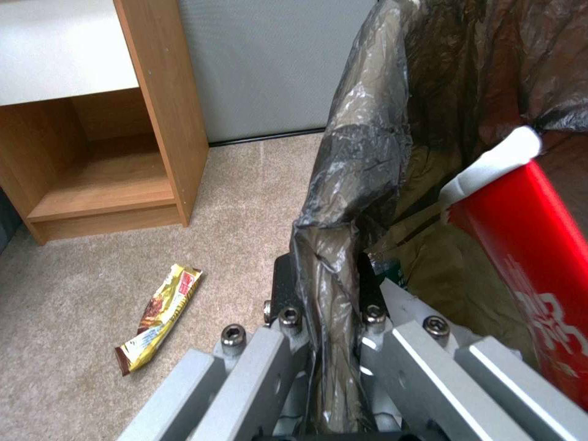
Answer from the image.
Q1. The surface at (x=104, y=331) and the surface at (x=174, y=182): which of them is farther from the lens?
1: the surface at (x=174, y=182)
2: the surface at (x=104, y=331)
A1. 1

Q2. What's the depth of the surface at (x=196, y=52) in this frame?
1: 50.8 cm
2: 72.0 cm
A2. 2

Q3. How distant is the surface at (x=261, y=208) from the surface at (x=24, y=282)?
1: 48.8 cm
2: 112.6 cm
3: 74.1 cm
A3. 1

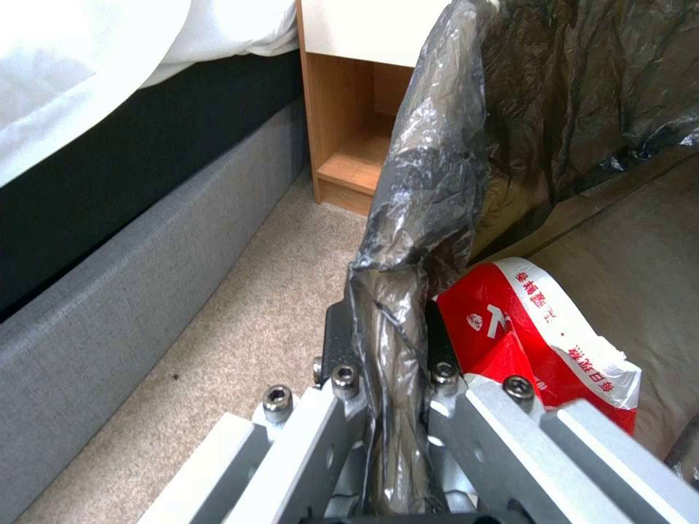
Q4. The surface at (x=82, y=308) and the surface at (x=195, y=419): which of them is farther from the lens?
1: the surface at (x=195, y=419)
2: the surface at (x=82, y=308)
A4. 1

Q5. What's the depth of the surface at (x=59, y=286) in this frame?
1: 10.1 cm
2: 23.5 cm
3: 15.4 cm
4: 35.9 cm
A5. 4

Q6. How distant is the surface at (x=82, y=308) from the surface at (x=59, y=286)?
1: 2.6 cm
2: 1.5 cm
3: 0.9 cm
A6. 1

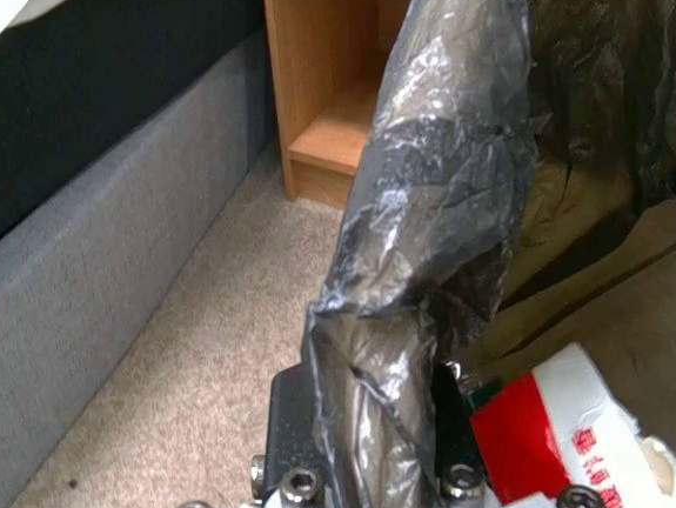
Q7. The surface at (x=232, y=189) and the surface at (x=119, y=179): which of them is farther from the lens?
1: the surface at (x=119, y=179)
2: the surface at (x=232, y=189)
A7. 2

Q8. What's the depth of the surface at (x=52, y=47) in this frame?
1: 103.4 cm
2: 66.9 cm
3: 43.3 cm
A8. 3

Q9. How distant is the surface at (x=79, y=39) from the surface at (x=119, y=179)?
1: 41.1 cm
2: 19.8 cm
3: 85.3 cm
4: 9.6 cm
A9. 4

